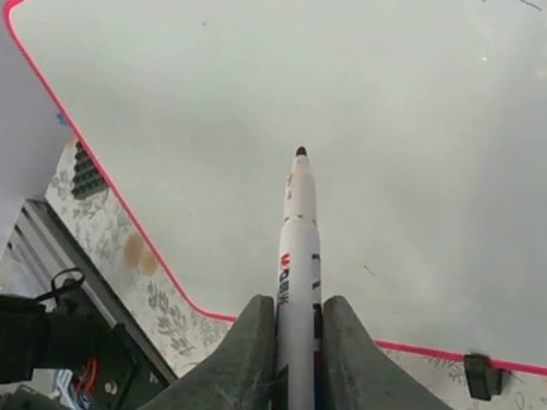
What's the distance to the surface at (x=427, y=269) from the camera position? 368 mm
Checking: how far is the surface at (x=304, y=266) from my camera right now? 146 mm
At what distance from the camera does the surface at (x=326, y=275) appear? 435 mm
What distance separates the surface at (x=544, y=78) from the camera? 253 mm
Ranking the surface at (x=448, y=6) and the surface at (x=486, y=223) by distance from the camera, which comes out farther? the surface at (x=486, y=223)
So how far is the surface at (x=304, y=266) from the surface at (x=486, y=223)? 200 mm
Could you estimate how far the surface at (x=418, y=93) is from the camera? 296 mm
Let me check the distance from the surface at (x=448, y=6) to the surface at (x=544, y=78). 48 mm
